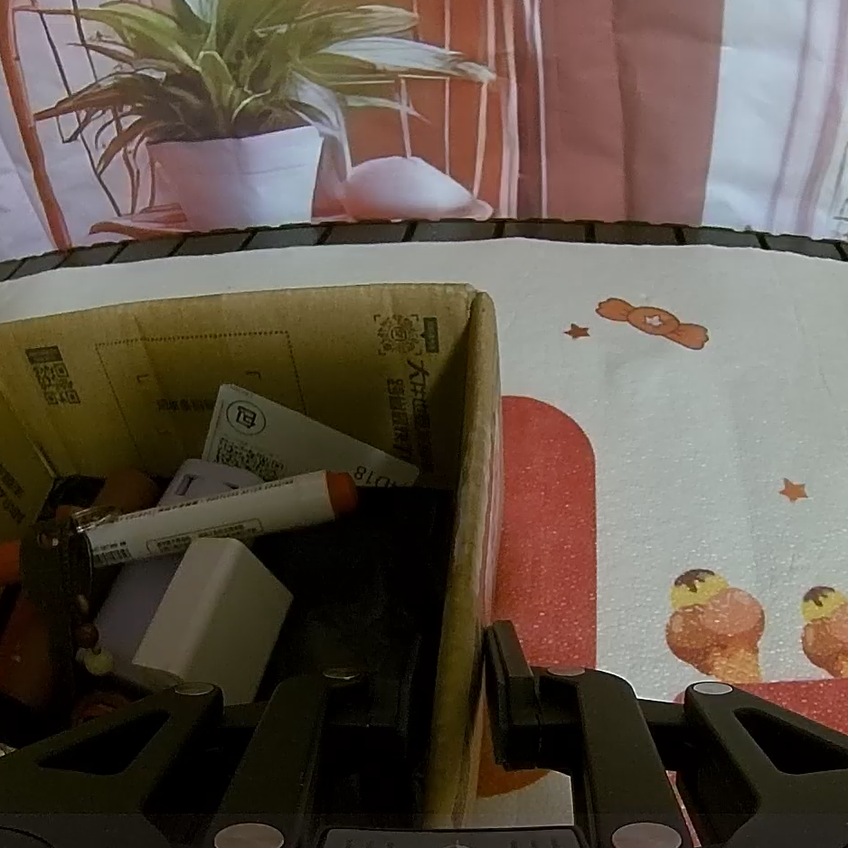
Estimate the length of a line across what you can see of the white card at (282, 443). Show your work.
Real size ≈ 6.6 cm
Edge pixels: (212, 419), (402, 486)
Size in the image = sqrt((402 - 212)^2 + (486 - 419)^2) = 201 px
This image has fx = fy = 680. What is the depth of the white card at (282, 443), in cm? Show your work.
Distance = focal length * real size / size in the image = 680 * 6.6 / 201 = 22.3 cm
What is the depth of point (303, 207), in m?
0.434
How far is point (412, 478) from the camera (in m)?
0.216
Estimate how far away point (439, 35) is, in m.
0.341
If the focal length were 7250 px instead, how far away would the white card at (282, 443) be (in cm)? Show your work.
Distance = focal length * real size / size in the image = 7250 * 6.6 / 201 = 238.1 cm
